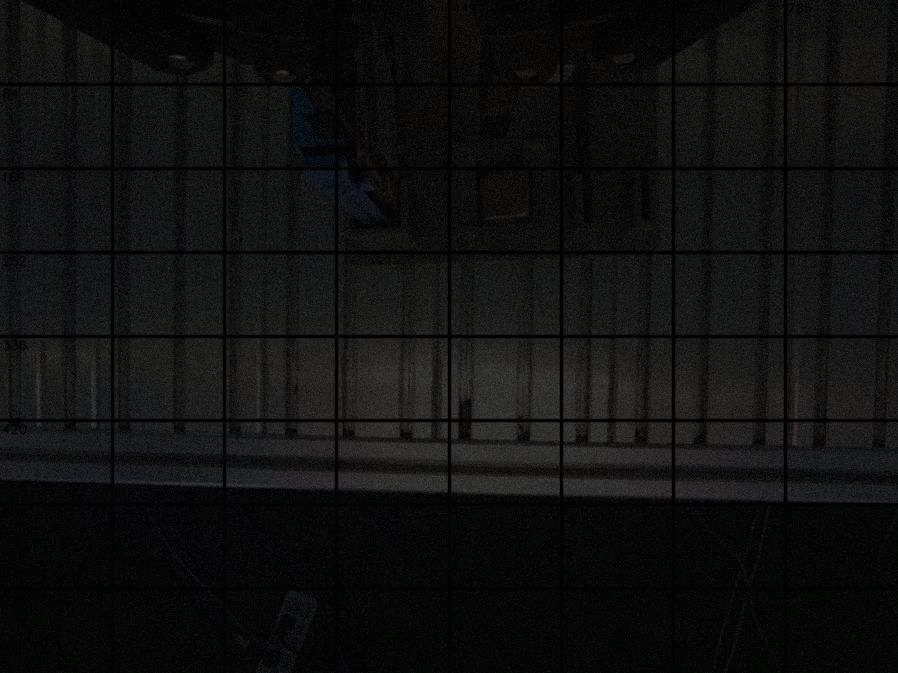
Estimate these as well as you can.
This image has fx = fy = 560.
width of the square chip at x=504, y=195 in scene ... 3.2 cm
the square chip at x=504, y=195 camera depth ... 35.7 cm
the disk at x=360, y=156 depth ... 22.4 cm
